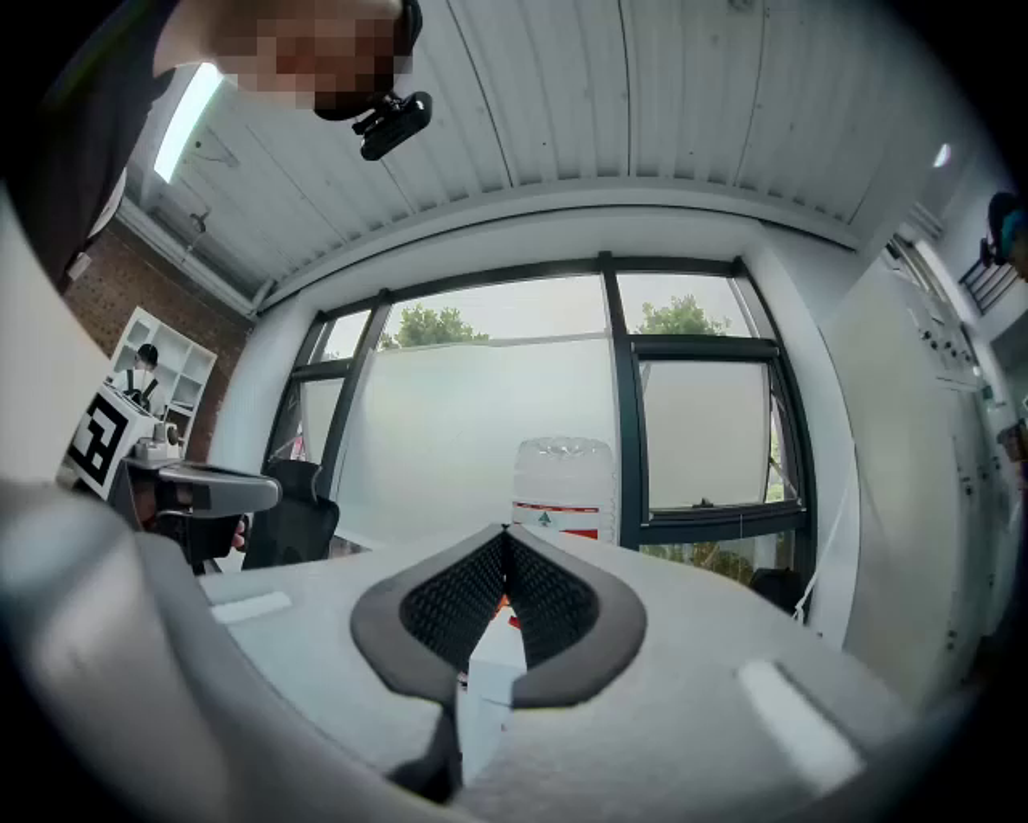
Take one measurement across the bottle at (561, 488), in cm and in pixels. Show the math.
True size: about 22.5 cm
Edge pixels: (513, 488), (614, 488)
Apparent size = 614 - 513 = 101 px
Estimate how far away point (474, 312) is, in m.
1.478
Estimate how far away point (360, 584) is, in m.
0.056
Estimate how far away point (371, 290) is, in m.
1.709
